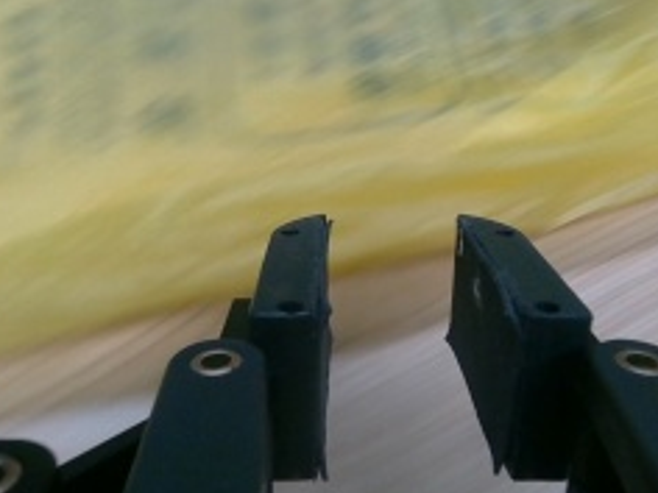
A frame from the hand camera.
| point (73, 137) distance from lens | 17.0 cm. |
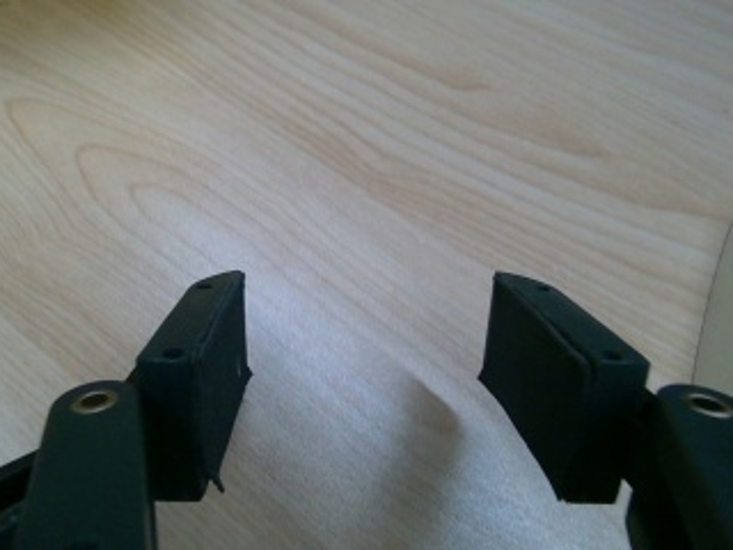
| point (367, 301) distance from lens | 13.0 cm. |
